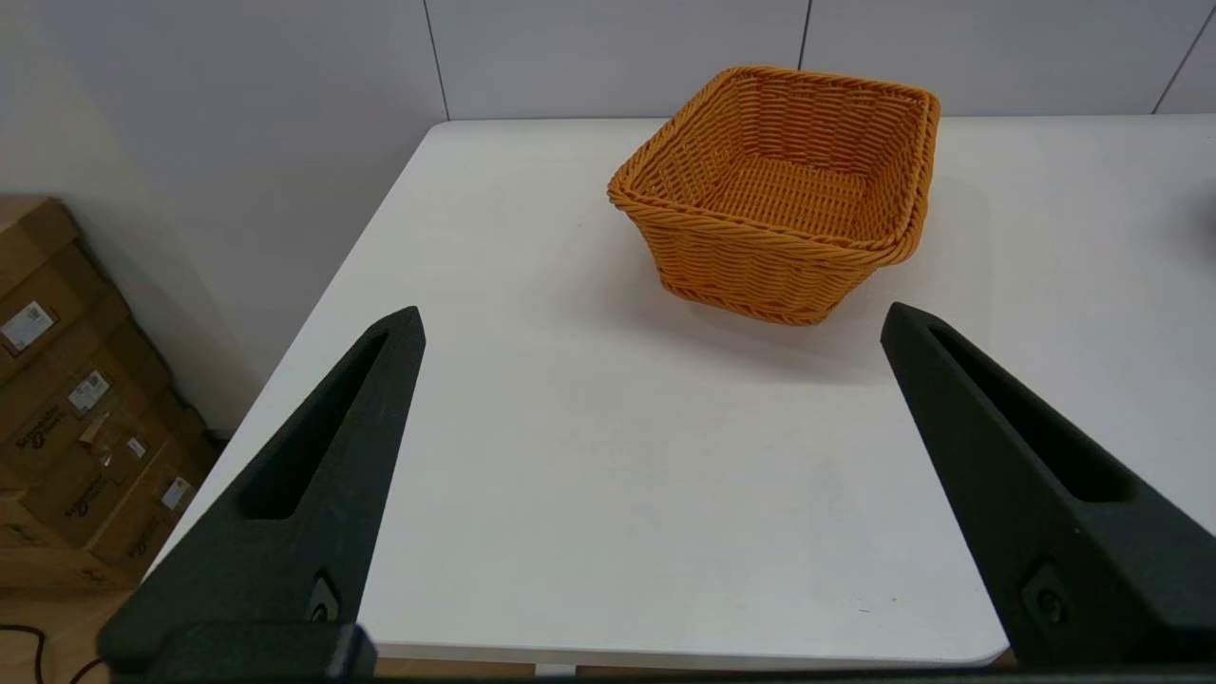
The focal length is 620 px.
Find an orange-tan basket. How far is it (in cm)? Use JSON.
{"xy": [779, 189], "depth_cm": 55.7}
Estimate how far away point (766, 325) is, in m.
0.44
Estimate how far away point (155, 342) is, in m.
0.90
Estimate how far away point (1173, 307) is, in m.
0.45
